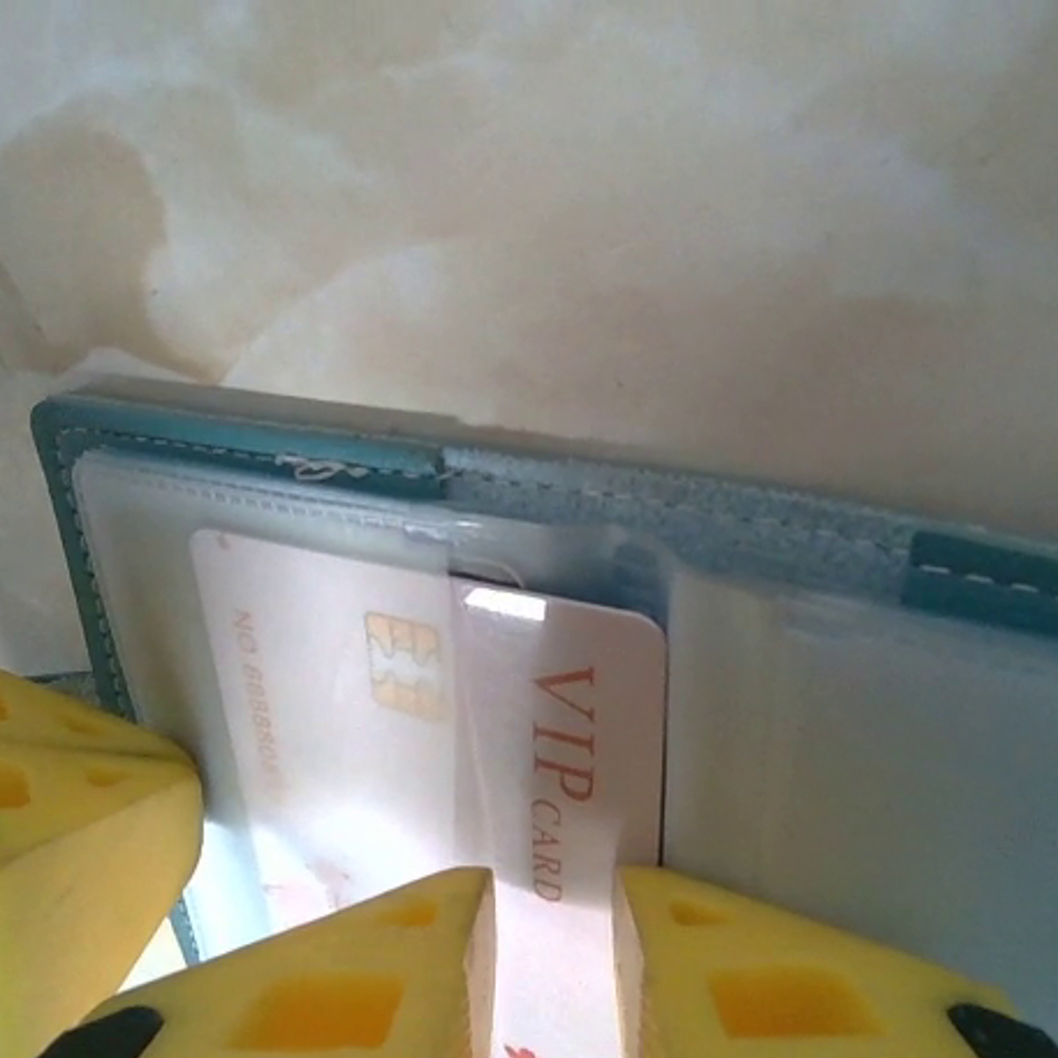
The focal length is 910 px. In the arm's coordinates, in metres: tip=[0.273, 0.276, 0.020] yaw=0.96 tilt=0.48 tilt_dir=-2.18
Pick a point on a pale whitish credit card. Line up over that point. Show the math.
Pale whitish credit card: at (424, 718)
Going straight down, the gripper lands at: (581, 873)
Gap right in the image: about -0.019 m
Gap up in the image: about 0.015 m
Image right, in the arm's axes = (cos(yaw), sin(yaw)) = (cos(0.96), sin(0.96)) = (0.574, 0.819)
Image up, in the arm's axes = (-sin(yaw), cos(yaw)) = (-0.819, 0.574)
Move = gap right * image right + gap up * image up = -0.019 * (0.574, 0.819) + 0.015 * (-0.819, 0.574) = (-0.023, -0.007) m
Goal = tip + move = (0.273, 0.276) + (-0.023, -0.007) = (0.250, 0.269) m
Length of the move = sqrt((-0.023)^2 + (-0.007)^2) = 0.024 m
Lined up already (within 0.02 m)? 0.024 >= 0.02, so no
